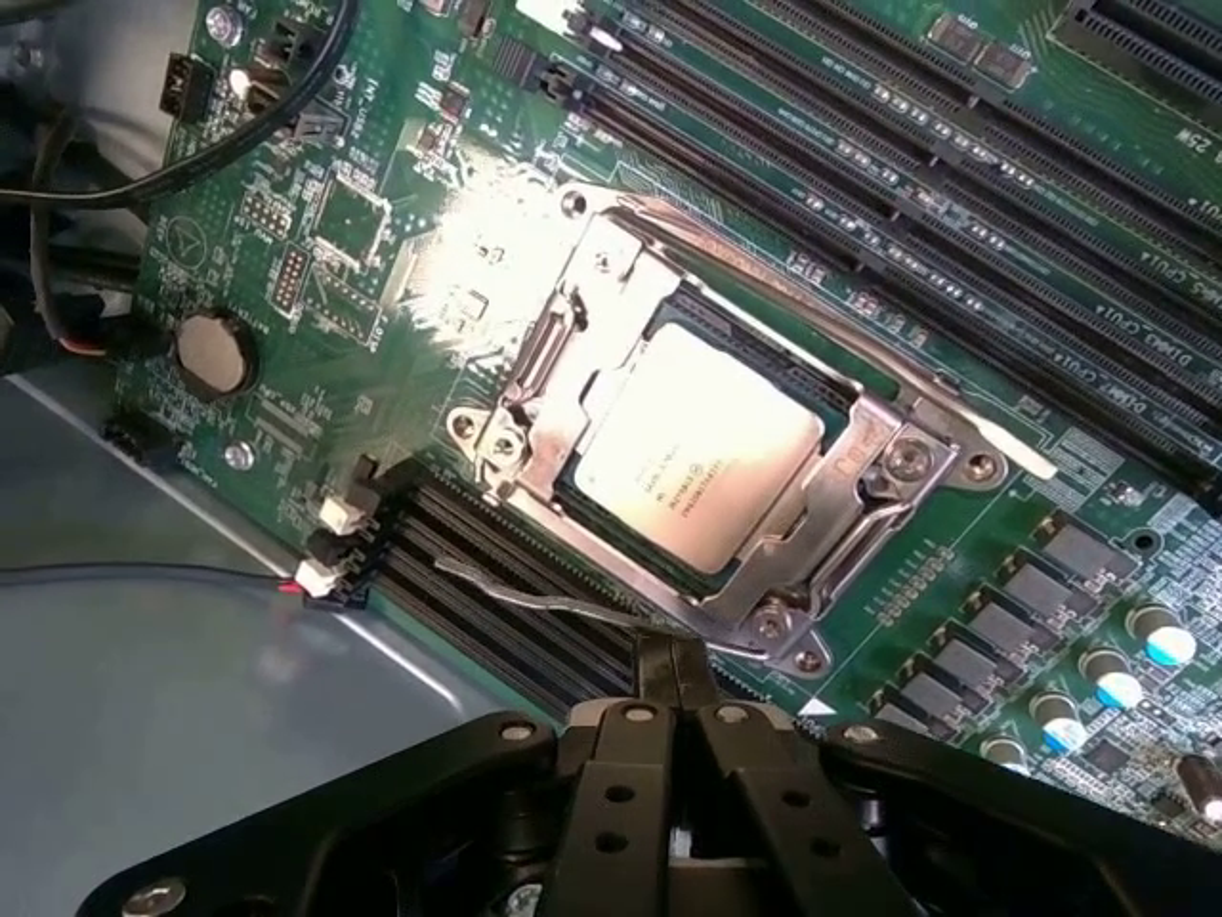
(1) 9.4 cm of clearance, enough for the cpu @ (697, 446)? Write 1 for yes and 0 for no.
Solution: 1
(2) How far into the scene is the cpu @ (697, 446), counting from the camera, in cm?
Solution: 15.1
